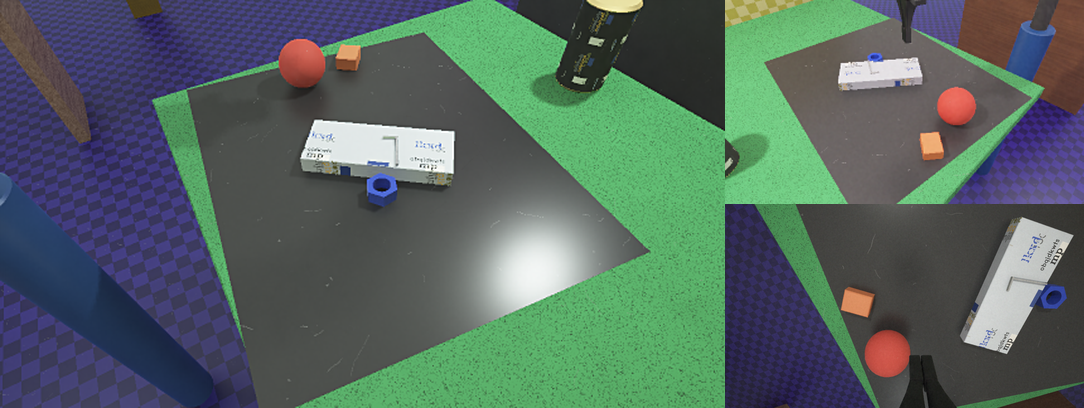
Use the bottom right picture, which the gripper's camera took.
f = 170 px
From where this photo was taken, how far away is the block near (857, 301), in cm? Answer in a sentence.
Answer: From the viewpoint of this photo, the block near (857, 301) is 24.4 cm away.
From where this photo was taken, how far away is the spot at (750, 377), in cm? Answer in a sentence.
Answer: From the viewpoint of this photo, the spot at (750, 377) is 120.9 cm away.
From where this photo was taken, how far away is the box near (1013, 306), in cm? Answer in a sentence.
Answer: From the viewpoint of this photo, the box near (1013, 306) is 24.4 cm away.
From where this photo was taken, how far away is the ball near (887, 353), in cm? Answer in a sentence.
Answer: From the viewpoint of this photo, the ball near (887, 353) is 22.3 cm away.
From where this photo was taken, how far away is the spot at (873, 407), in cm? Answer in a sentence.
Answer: From the viewpoint of this photo, the spot at (873, 407) is 128.8 cm away.
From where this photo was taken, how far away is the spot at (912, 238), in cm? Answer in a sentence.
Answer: From the viewpoint of this photo, the spot at (912, 238) is 23.7 cm away.
